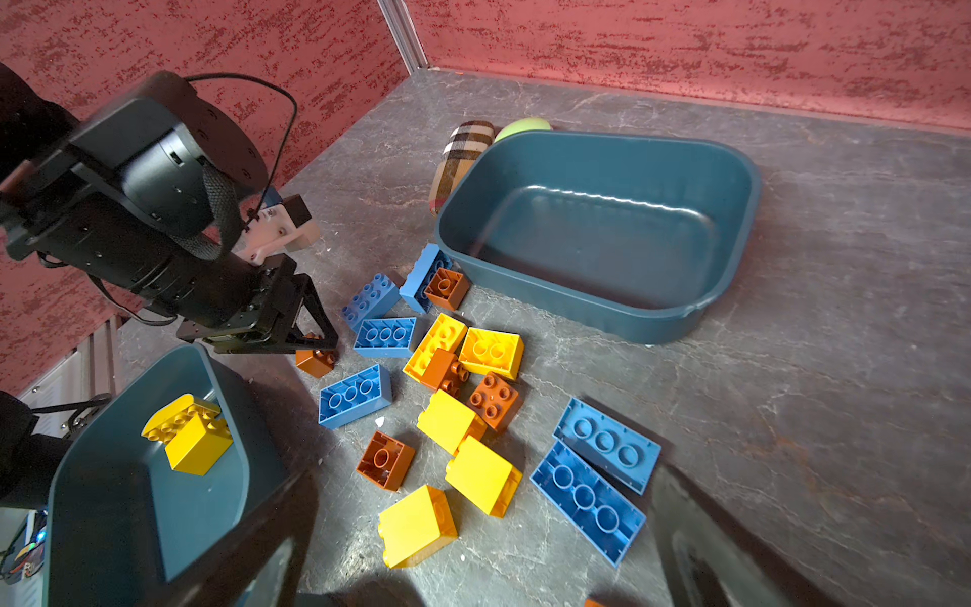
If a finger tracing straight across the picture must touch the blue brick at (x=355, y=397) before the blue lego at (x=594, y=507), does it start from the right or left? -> left
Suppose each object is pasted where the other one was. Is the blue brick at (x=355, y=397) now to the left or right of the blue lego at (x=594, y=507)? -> right
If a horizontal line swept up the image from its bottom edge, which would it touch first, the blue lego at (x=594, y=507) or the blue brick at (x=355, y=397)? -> the blue lego
